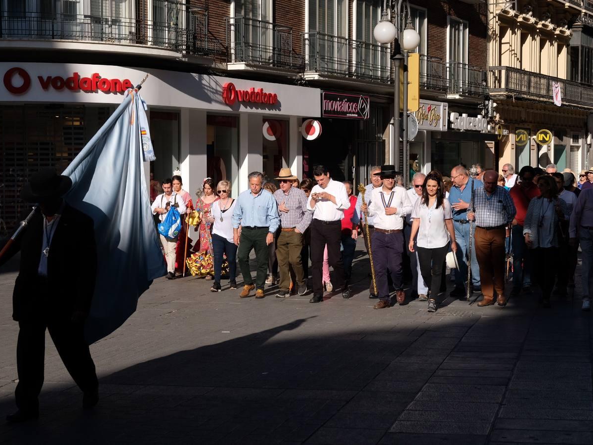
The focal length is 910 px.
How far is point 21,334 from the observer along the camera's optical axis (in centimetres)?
662

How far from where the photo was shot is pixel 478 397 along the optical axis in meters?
7.07

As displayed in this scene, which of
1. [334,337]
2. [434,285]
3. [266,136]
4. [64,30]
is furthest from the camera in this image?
[266,136]

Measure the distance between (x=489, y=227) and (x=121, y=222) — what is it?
6331 millimetres

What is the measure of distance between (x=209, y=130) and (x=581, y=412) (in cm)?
1684

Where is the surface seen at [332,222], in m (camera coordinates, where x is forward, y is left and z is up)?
(13.02, -0.51, 0.00)

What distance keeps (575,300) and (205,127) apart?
11.6 metres

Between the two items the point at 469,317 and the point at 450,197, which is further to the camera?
the point at 450,197

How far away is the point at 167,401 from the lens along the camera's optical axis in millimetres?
7148

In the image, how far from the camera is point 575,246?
44.5 ft

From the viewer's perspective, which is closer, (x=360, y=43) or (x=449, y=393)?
(x=449, y=393)

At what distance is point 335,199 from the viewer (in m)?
12.9

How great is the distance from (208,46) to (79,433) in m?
16.3

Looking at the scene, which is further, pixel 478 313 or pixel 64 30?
pixel 64 30

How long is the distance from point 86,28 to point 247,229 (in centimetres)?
783

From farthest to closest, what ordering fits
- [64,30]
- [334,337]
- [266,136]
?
1. [266,136]
2. [64,30]
3. [334,337]

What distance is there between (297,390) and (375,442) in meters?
1.62

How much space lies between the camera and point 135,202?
7.55m

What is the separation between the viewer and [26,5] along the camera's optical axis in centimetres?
1906

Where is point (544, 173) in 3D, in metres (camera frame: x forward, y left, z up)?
(14.56, -3.96, 0.78)

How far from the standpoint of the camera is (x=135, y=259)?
7.44 meters

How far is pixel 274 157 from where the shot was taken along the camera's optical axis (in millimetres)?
24961

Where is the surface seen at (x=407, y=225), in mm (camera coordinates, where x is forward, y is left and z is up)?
(13780, -1673, -48)
